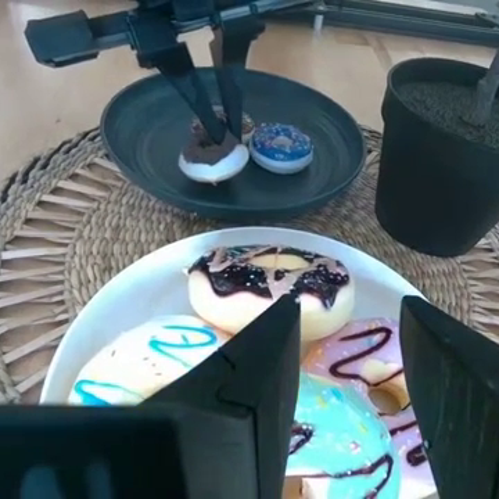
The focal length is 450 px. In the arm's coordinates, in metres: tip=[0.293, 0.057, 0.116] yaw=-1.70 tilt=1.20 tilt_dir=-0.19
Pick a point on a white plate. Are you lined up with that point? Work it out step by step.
White plate: pixel (146, 293)
Where the gripper would land if lowered straight down: (322, 419)
Error right in the picture ≈ -0.083 m
Error up in the picture ≈ 0.092 m
Picture right, in the arm's axes = (cos(yaw), sin(yaw)) = (cos(-1.70), sin(-1.70)) = (-0.129, -0.992)
Picture up, in the arm's axes = (-sin(yaw), cos(yaw)) = (0.992, -0.129)
Move = error right × picture right + error up × picture up = -0.083 × (-0.129, -0.992) + 0.092 × (0.992, -0.129) = (0.102, 0.070) m
Goal = tip + move = (0.293, 0.057) + (0.102, 0.070) = (0.395, 0.127) m
Length of the move = √(0.102² + 0.070²) = 0.124 m
Lined up (within 0.02 m)? 0.124 ≥ 0.02, so no
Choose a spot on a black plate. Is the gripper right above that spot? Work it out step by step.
Black plate: pixel (146, 119)
Where the gripper would land if lowered straight down: (322, 419)
Error right in the picture ≈ -0.125 m
Error up in the picture ≈ 0.253 m
Picture right, in the arm's axes = (cos(yaw), sin(yaw)) = (cos(-1.70), sin(-1.70)) = (-0.129, -0.992)
Picture up, in the arm's axes = (-sin(yaw), cos(yaw)) = (0.992, -0.129)
Move = error right × picture right + error up × picture up = -0.125 × (-0.129, -0.992) + 0.253 × (0.992, -0.129) = (0.267, 0.091) m
Goal = tip + move = (0.293, 0.057) + (0.267, 0.091) = (0.560, 0.148) m
Length of the move = √(0.267² + 0.091²) = 0.282 m
Lined up (within 0.02 m)? 0.282 ≥ 0.02, so no
